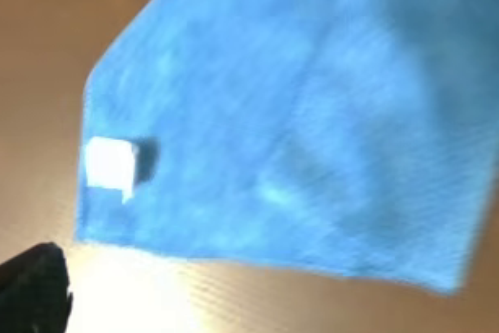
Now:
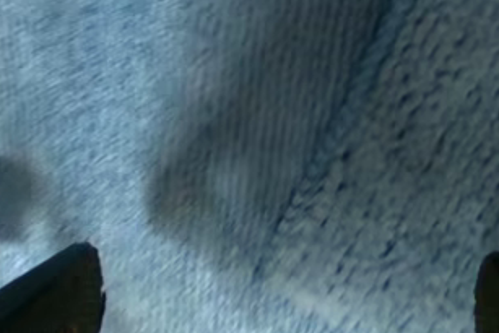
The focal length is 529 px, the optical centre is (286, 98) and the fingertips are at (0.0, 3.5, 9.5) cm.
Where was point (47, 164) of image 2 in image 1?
[170, 143]
